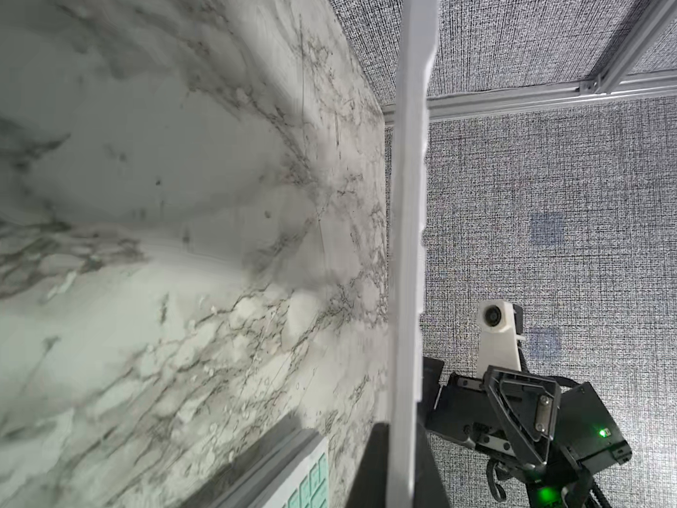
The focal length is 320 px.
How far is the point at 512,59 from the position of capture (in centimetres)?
57.1

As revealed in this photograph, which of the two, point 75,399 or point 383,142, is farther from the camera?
point 383,142

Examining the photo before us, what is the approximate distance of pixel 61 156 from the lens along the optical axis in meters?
0.148

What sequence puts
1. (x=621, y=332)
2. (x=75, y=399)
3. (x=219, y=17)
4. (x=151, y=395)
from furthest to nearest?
(x=621, y=332)
(x=219, y=17)
(x=151, y=395)
(x=75, y=399)

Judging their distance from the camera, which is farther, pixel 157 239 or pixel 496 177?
pixel 496 177

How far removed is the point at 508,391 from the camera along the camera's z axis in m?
0.240

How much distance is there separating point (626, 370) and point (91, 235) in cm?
83.5

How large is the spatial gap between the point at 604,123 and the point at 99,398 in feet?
2.825

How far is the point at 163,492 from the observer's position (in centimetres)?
18.5

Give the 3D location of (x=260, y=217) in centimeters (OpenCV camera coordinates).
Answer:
(-5.9, -2.7, 27.1)

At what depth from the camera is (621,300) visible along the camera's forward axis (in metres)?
0.580

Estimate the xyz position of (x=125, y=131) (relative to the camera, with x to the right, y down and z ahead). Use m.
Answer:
(-0.099, -0.054, 0.173)

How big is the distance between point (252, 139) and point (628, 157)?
0.747 meters

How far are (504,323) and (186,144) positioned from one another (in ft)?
0.946

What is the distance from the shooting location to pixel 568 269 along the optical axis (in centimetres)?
61.8

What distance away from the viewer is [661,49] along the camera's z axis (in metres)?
0.497

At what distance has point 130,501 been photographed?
0.169 m

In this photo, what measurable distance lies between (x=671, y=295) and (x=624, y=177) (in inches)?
9.47

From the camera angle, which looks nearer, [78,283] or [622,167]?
[78,283]

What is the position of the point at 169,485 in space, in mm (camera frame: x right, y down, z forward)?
(-87, 115, 188)

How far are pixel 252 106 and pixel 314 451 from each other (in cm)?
26.7

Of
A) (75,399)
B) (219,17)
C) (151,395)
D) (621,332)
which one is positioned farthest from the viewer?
(621,332)

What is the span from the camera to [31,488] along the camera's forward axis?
0.137 meters
